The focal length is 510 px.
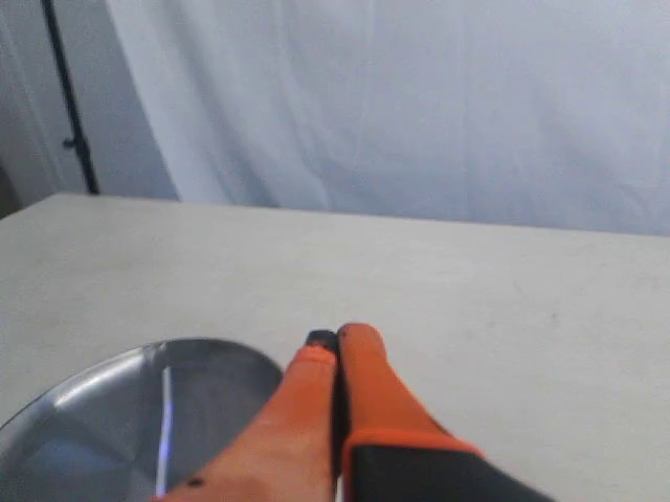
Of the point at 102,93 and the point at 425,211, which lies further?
the point at 102,93

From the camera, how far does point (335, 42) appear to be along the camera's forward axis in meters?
0.803

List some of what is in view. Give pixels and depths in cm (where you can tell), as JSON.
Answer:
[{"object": "dark pole", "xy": [70, 105]}, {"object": "stick", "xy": [163, 429], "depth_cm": 43.1}, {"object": "plate", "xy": [221, 366], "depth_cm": 48.3}]

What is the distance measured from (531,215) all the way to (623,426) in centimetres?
44.7

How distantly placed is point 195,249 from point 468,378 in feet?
1.490

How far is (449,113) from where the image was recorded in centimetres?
76.5

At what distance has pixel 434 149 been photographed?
0.805 metres

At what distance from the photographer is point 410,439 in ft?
0.243

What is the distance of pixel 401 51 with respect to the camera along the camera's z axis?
757 millimetres

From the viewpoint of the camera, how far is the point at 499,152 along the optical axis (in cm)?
75.3

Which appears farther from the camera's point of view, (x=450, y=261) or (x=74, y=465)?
(x=450, y=261)

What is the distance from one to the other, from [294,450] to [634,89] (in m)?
0.698

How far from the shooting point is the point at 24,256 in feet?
2.694

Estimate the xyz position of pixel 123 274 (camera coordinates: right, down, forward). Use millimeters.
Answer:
(-288, 61, 710)

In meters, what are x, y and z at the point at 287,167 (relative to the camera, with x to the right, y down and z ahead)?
(-0.088, -0.118, 0.979)

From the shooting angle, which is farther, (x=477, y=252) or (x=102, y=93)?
(x=102, y=93)

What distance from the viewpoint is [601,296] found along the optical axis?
1.649 ft

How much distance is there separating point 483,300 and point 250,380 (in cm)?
24.4
